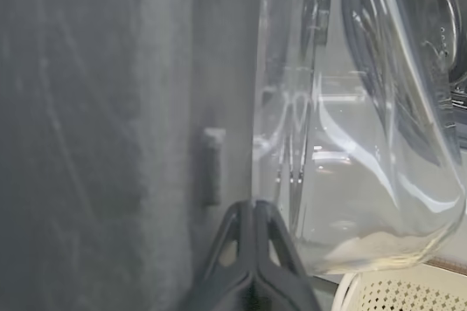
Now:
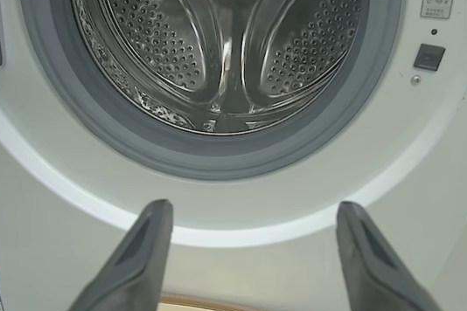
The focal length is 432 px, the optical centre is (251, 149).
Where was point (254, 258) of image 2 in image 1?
out of view
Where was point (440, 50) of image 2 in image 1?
out of view
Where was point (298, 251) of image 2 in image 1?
out of view
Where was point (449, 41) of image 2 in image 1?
out of view
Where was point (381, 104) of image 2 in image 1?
out of view
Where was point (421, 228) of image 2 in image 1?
out of view
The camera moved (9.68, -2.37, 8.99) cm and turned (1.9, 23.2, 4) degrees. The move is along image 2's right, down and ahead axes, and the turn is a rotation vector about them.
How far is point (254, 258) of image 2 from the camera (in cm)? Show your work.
Same point in image 1: out of view, so can't triangulate
Estimated depth ≈ 47.9 cm
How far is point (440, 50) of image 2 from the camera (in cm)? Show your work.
Same point in image 1: out of view, so can't triangulate
Estimated depth ≈ 37.0 cm
